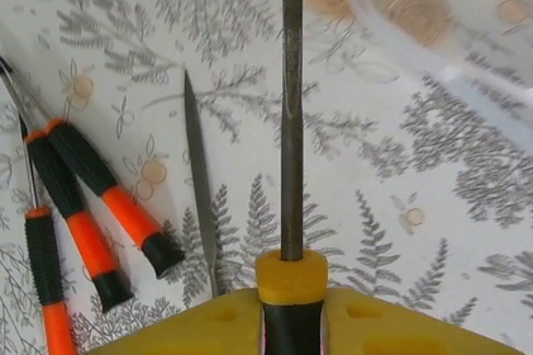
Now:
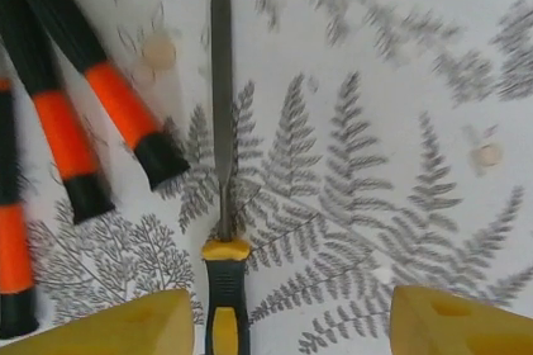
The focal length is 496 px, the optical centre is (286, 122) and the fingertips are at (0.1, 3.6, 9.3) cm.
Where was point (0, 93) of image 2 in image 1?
[42, 217]
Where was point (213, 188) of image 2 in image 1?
[205, 270]
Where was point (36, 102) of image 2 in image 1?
[68, 221]
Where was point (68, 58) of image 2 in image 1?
[88, 186]
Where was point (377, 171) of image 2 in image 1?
[329, 241]
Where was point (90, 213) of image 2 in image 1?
[115, 302]
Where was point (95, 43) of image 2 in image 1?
[107, 172]
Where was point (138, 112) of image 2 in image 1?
[143, 219]
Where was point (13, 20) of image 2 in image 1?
[47, 163]
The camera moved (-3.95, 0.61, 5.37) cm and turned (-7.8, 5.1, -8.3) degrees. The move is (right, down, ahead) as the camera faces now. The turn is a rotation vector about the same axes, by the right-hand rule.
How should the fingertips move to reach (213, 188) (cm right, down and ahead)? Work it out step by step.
Same point in image 1: (205, 270)
Lens distortion: small
With the camera's turn undone = (205, 270) rotated by (7.8, -5.1, 8.3) degrees = (146, 185)
Disparity in x = 146 - 213 = -67 px
Pixels from centre = 146 - 286 = -140 px
Depth = (focal length * move right - pixels from centre * move ahead) / disparity = (496 * (-3.95) - (-140) * 5.37) / (-67) = (-1959.2 - (-751.8)) / (-67) = -1207.4 / (-67) = 18.0 cm
Right of the camera = (x - centre x) * depth / focal length = (213 - 286) * 18.0 / 496 = -2.6 cm
Down from the camera = (y - centre y) * depth / focal length = (188 - 122) * 18.0 / 496 = 2.4 cm
From the fingertips = (right, down, depth) - fingertips = (-2.6, 2.4, 18.0) - (0.1, 3.6, 9.3) = (-2.7, -1.2, 8.7) cm
If I closed now, would that point be between the fingertips? no
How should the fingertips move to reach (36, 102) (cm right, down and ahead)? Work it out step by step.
Same point in image 1: (68, 221)
Lens distortion: small
With the camera's turn undone = (68, 221) rotated by (7.8, -5.1, 8.3) degrees = (9, 119)
Disparity in x = 9 - 36 = -27 px
Pixels from centre = 9 - 286 = -277 px
Depth = (focal length * move right - pixels from centre * move ahead) / disparity = (496 * (-3.95) - (-277) * 5.37) / (-27) = (-1959.2 - (-1487.49)) / (-27) = -471.71 / (-27) = 17.5 cm
Right of the camera = (x - centre x) * depth / focal length = (36 - 286) * 17.5 / 496 = -8.8 cm
Down from the camera = (y - centre y) * depth / focal length = (102 - 122) * 17.5 / 496 = -0.7 cm
From the fingertips = (right, down, depth) - fingertips = (-8.8, -0.7, 17.5) - (0.1, 3.6, 9.3) = (-8.9, -4.3, 8.2) cm
If I closed now, would that point be between the fingertips? no
